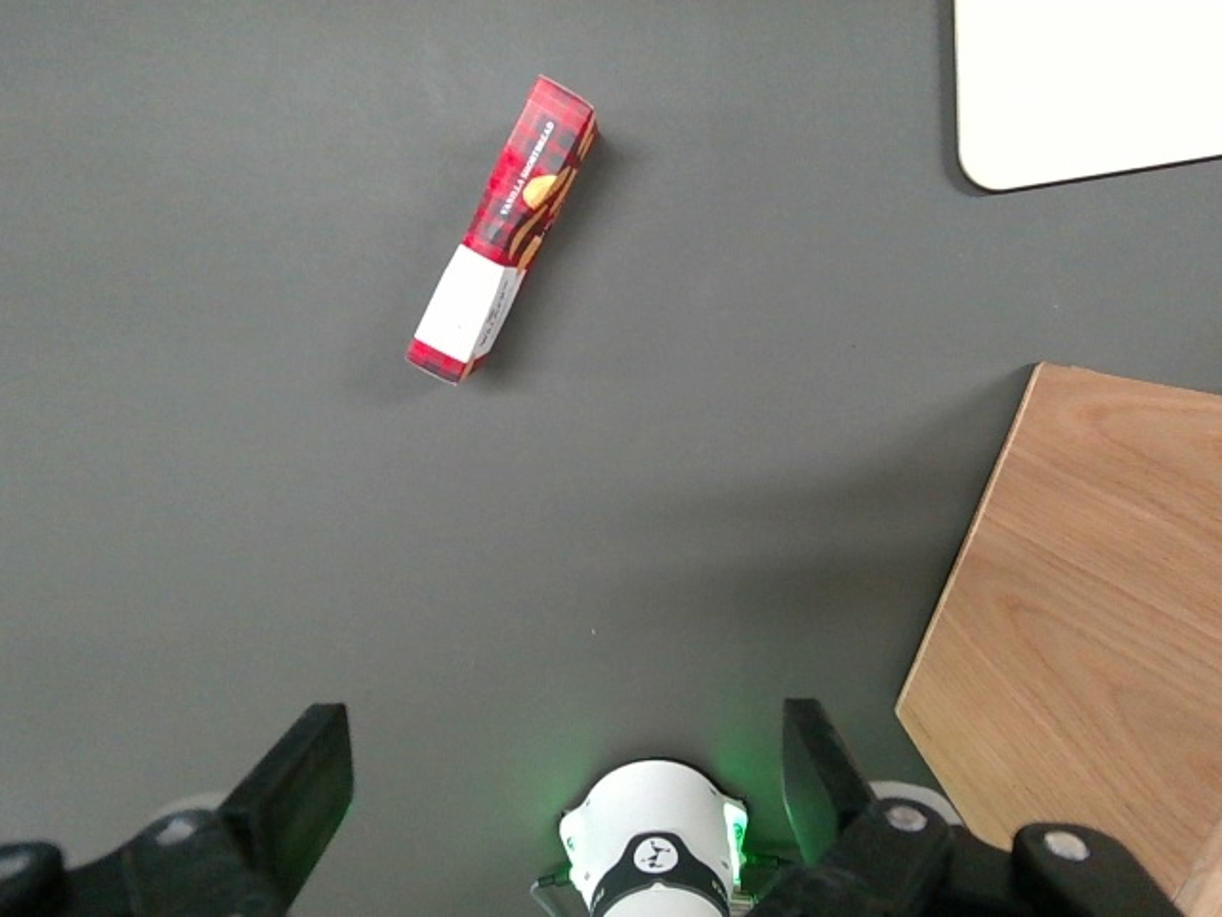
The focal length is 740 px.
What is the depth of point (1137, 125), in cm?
57.6
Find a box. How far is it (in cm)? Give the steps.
Position in the image: (554, 134)
Edges: (437, 374), (572, 94)
Apparent span = sqrt((572 - 437)**2 + (374 - 94)**2) = 311 px
Physical span ~ 20.8 cm
Distance from the camera = focal length * physical span / apparent span = 740 * 20.8 / 311 = 49.5 cm
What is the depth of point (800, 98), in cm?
57.0
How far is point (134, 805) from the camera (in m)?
0.737
